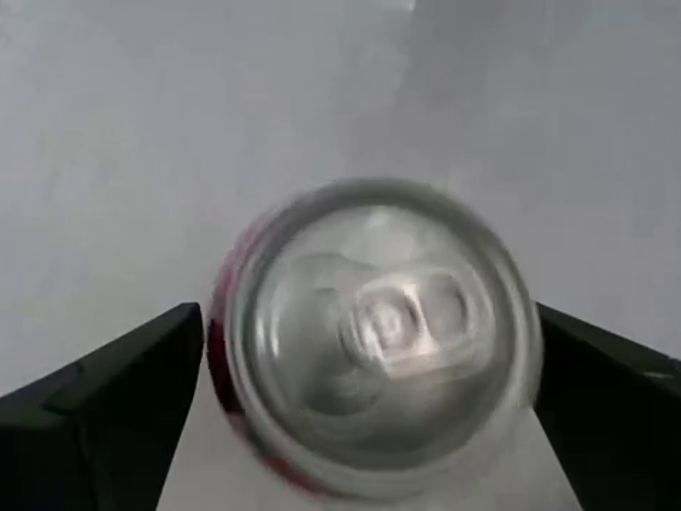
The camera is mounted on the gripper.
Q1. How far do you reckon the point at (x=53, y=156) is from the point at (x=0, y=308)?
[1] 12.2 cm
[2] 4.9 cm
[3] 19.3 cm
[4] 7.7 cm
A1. 4

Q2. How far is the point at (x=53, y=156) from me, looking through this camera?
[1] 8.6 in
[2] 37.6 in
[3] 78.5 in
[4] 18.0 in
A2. 1

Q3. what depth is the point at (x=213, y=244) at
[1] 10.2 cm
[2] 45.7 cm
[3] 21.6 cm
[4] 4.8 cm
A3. 3

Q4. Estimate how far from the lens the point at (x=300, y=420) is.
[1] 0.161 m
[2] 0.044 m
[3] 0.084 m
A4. 3

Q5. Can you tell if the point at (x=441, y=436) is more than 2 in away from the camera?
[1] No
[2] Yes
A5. 2

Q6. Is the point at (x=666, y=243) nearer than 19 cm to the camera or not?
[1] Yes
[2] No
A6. 2

